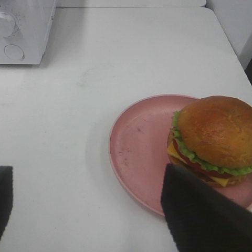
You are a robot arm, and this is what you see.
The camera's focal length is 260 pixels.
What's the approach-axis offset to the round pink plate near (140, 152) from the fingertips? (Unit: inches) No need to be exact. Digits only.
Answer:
10
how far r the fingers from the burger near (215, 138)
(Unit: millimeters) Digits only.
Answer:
236
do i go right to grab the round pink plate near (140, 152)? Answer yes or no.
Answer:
yes
